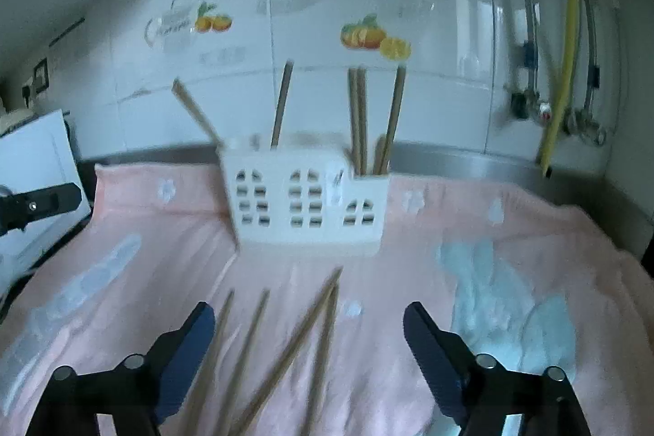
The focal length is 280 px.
Q1. Which of the chopstick at x=177, y=88 or the paler stick at x=288, y=356 sits with a smaller gap to the image's lower border?
A1. The paler stick

Q2. Which way should a virtual pan shift the view, right or left, so that the chopstick at x=177, y=88 drifts toward the centre?
A2. Left

Q3. Suppose the image is cut in two down the middle and only the left piece is saved. Is the chopstick at x=177, y=88 in the saved piece?
A3. Yes

